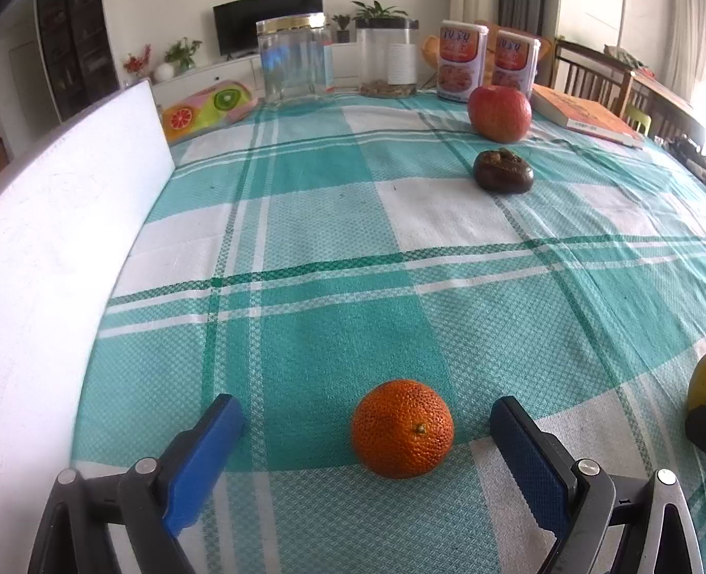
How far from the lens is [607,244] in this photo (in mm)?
170

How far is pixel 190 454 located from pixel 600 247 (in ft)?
0.805

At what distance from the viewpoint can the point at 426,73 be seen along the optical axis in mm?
373

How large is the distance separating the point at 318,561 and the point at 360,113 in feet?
1.221

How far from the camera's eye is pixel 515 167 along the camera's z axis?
191 mm

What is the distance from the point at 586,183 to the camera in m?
0.228

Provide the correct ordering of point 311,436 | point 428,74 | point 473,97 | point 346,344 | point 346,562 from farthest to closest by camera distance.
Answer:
point 428,74
point 473,97
point 346,344
point 311,436
point 346,562

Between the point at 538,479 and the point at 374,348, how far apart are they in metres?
0.081

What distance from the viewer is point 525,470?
0.239 ft

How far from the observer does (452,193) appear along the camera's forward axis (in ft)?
0.668

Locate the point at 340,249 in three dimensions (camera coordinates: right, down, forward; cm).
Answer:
(-0.6, -2.0, 16.9)

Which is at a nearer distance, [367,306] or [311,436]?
[311,436]

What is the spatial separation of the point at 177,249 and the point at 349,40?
8.809 ft

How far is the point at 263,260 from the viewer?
0.167 m

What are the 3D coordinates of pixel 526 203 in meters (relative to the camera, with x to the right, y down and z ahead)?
(0.123, -0.062, 0.198)

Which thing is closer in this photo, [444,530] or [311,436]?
[444,530]

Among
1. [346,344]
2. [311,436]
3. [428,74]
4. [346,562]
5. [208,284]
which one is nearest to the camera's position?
[346,562]

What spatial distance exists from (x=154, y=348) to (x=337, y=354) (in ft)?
0.299

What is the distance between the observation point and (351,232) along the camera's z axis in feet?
0.585

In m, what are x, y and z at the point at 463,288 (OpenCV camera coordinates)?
(0.053, 0.000, 0.148)

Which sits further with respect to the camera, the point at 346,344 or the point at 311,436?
the point at 346,344

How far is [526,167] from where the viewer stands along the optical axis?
0.193 m

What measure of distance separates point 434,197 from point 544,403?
144mm
